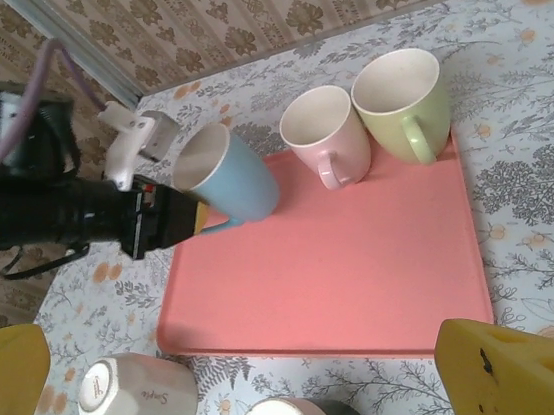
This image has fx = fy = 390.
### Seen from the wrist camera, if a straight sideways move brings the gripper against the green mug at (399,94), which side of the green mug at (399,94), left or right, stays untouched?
Right

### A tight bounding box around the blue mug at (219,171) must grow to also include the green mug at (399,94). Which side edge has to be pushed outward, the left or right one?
Right

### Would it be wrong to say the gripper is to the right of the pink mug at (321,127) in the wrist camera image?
Yes

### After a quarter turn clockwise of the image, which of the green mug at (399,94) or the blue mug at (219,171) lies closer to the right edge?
The green mug

